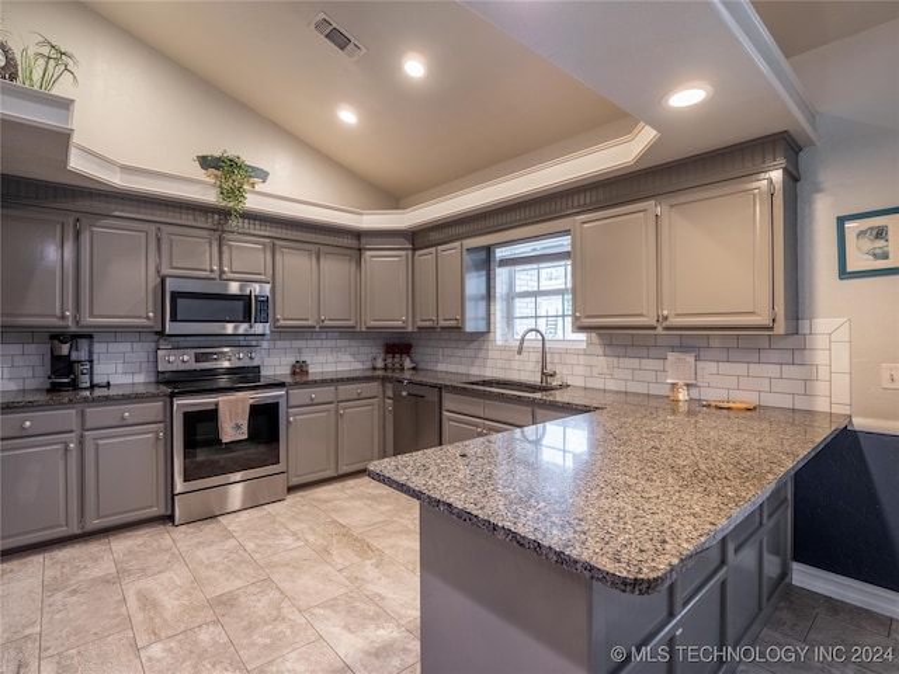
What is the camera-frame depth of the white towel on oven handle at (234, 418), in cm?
321.9
